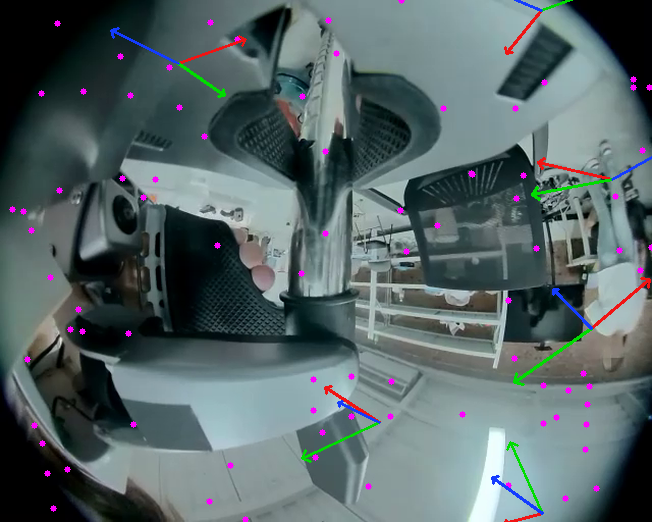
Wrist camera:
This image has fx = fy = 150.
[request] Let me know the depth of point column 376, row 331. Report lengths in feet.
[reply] 8.8 ft
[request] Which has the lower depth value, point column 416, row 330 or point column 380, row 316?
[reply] point column 416, row 330
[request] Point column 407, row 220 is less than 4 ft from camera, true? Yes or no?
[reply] no
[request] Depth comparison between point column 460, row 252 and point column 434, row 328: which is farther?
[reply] point column 434, row 328
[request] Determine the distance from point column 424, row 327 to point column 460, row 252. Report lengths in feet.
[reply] 9.1 ft
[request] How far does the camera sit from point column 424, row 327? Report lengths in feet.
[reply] 8.4 ft
